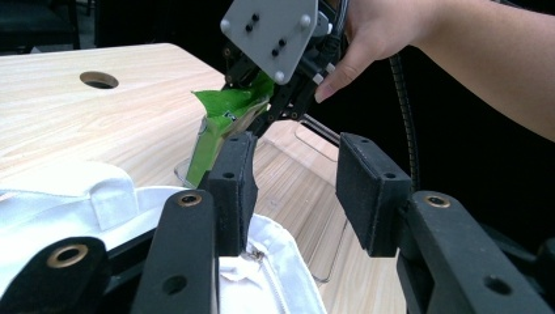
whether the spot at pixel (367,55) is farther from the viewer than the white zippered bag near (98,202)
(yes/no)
Yes

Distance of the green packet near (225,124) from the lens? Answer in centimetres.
About 21.5 cm

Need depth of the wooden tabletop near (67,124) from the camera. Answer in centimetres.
About 32.4 cm

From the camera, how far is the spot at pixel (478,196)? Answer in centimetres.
About 78.0 cm

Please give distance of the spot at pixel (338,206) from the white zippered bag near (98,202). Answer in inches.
About 13.2 in

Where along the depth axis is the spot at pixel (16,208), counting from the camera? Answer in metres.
About 0.155 m

